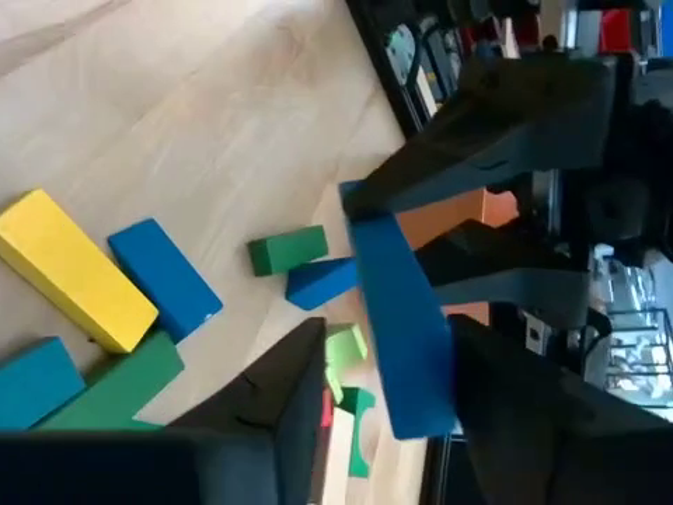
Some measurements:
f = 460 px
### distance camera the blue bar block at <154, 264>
approximately 22.3 centimeters

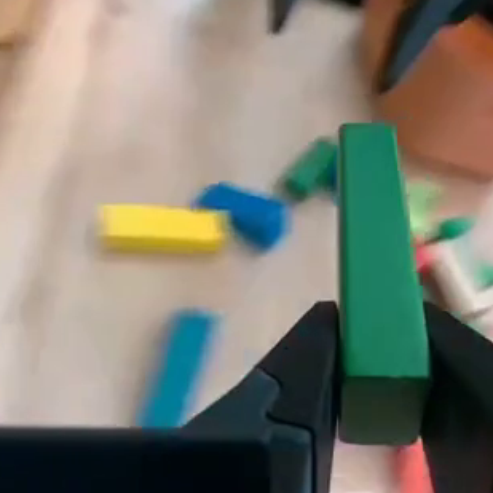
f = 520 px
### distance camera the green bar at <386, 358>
approximately 8.4 centimeters

